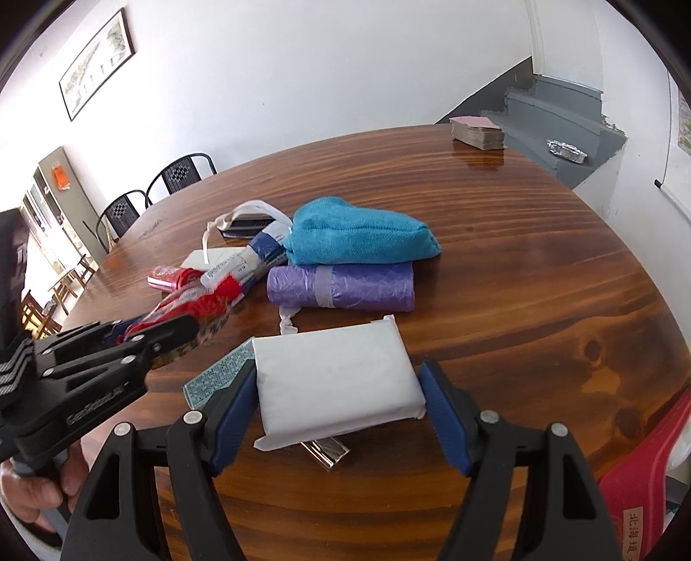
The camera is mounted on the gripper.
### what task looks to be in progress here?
A hand-held gripper seems to be picking up a white wrapped pack from a pile of items on a wooden table.

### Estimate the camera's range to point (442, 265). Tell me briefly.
Looks like 0.209 meters.

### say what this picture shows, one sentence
A wide-angle view of a round wooden table with a pile of small household items on it and black gripper jaws reaching in from the bottom edge.

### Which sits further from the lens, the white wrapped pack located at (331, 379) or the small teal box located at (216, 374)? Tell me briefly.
Farther: the small teal box

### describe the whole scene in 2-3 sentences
A shiny brown wooden table fills most of the view, with a blue cloth bundle, a purple roll, a white wrapped pack and other small items piled near the middle. Black gripper jaws with blue pads come in from the bottom, and a second black gripper with a hand below it is at the left holding a red, patterned packet. Behind the table are white walls, black chairs, a framed picture and some grey steps.

